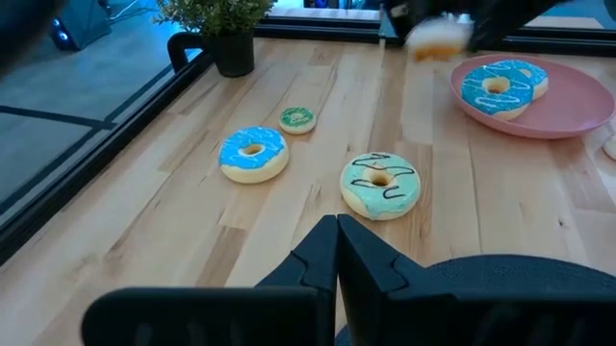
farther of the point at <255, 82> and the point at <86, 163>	the point at <255, 82>
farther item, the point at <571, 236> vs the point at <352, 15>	the point at <352, 15>
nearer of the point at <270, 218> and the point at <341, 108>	the point at <270, 218>
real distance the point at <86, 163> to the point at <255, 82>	29.0 centimetres
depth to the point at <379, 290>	6.0 centimetres
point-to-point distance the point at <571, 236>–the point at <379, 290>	34.3 centimetres
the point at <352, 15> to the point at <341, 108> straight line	36.1 centimetres
